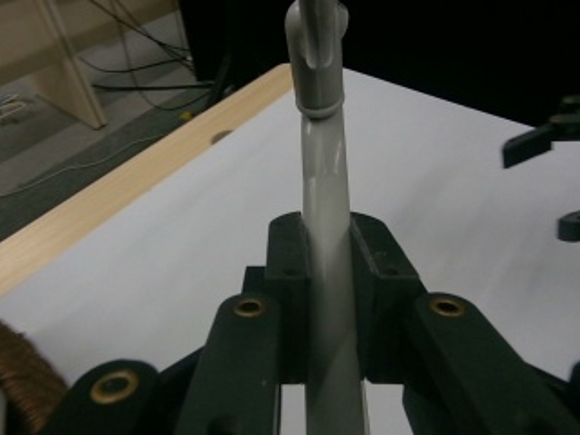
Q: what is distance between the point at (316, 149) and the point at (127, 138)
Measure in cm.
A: 166.0 centimeters
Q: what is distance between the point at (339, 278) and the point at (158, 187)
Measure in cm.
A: 43.0 centimeters
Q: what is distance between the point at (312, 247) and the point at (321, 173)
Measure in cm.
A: 2.8 centimeters
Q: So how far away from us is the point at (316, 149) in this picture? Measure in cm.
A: 12.8 centimeters
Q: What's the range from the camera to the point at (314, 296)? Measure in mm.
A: 95 millimeters
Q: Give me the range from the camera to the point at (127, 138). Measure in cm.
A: 161.4 centimeters
